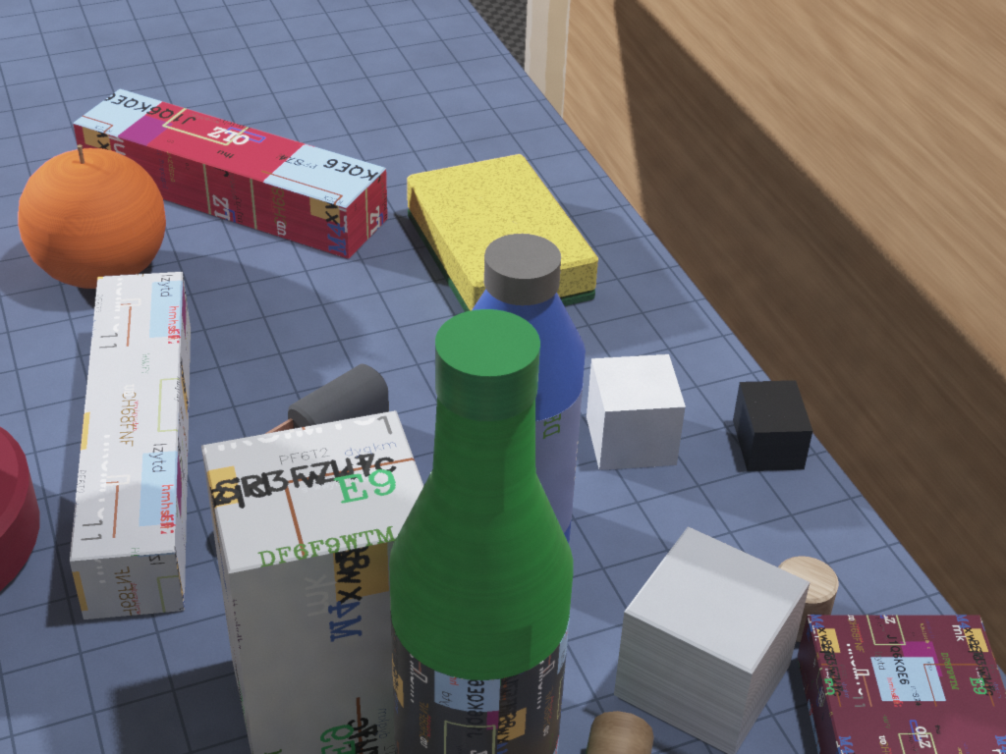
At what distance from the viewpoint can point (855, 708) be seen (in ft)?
1.898

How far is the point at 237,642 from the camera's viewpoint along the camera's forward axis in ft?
1.732

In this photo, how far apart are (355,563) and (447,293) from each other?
0.326m

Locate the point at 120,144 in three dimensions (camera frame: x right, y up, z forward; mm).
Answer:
(-222, 135, 865)

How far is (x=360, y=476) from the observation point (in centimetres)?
53.1

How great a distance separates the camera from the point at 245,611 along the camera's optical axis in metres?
0.510

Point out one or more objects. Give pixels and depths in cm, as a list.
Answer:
- box [312,578]: 51.0 cm
- bottle [481,560]: 45.2 cm

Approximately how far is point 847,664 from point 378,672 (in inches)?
7.43

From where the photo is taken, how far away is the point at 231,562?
499 millimetres

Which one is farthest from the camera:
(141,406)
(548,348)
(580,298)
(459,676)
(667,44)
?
(667,44)

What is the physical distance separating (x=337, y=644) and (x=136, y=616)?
14.3 centimetres

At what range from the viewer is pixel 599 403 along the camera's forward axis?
703mm

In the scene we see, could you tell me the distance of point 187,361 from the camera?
749mm

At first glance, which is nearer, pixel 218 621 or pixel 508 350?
pixel 508 350

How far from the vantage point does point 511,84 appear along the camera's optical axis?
0.990 meters

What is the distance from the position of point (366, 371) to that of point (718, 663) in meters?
0.236

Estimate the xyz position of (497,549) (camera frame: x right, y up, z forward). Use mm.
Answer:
(-2, -52, 451)

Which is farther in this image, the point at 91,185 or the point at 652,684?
the point at 91,185
